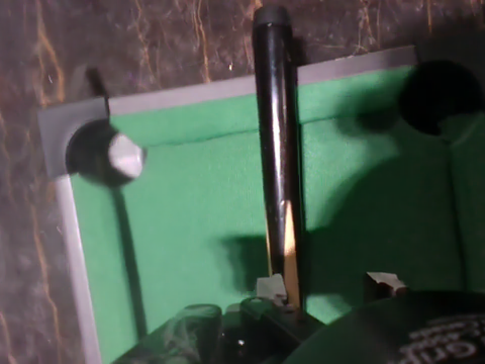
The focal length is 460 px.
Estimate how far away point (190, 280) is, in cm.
25.4
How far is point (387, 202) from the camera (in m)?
0.245
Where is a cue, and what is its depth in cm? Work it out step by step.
Location: (273, 30)
Opposite edges: (262, 158), (298, 155)
Span in the image = √((298 - 262)² + (158 - 155)²) = 36 px
Real span ≈ 1.7 cm
Distance = focal length · real span / span in the image = 460 · 1.7 / 36 = 21.7 cm
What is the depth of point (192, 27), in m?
0.307
